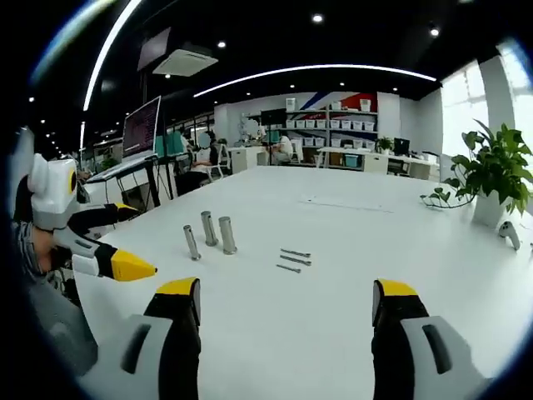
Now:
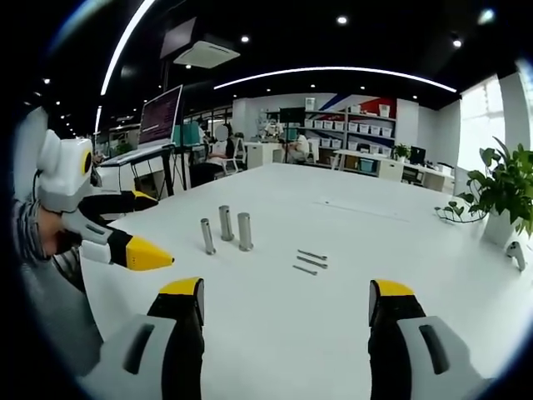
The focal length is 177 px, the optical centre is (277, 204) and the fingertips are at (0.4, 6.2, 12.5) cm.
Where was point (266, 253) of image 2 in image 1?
[250, 255]
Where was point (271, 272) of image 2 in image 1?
[255, 273]
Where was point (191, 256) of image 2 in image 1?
[177, 263]
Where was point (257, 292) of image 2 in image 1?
[242, 293]
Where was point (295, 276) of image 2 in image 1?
[281, 276]
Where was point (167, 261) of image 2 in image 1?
[150, 271]
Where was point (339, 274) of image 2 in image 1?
[325, 270]
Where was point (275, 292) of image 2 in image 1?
[260, 292]
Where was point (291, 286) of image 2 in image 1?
[275, 285]
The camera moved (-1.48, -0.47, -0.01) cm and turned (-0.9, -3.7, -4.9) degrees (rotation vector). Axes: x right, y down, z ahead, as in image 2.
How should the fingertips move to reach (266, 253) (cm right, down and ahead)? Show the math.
In image 1: (250, 255)
Lens distortion: small
Corrected for the turn = (250, 255) rotated by (0.9, 3.7, 4.9) degrees = (258, 250)
Parallax in x = 258 - 266 = -8 px, too small to triangulate
Depth by eye ≈ 28.8 cm
Right of the camera ≈ -1.9 cm
Down from the camera ≈ 8.3 cm
From the fingertips = (right, down, depth) - fingertips = (-1.9, 8.3, 28.8) - (0.4, 6.2, 12.5) = (-2.3, 2.1, 16.3) cm
If I closed now, would that point be between the fingertips? no
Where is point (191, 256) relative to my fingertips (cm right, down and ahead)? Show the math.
In image 1: (177, 263)
Lens distortion: too large to triangulate
Depth by eye ≈ 26.6 cm
Right of the camera ≈ -14.6 cm
Down from the camera ≈ 8.8 cm
From the fingertips = (right, down, depth) - fingertips = (-14.6, 8.8, 26.6) - (0.4, 6.2, 12.5) = (-15.0, 2.6, 14.1) cm
If I closed now, would that point be between the fingertips? no
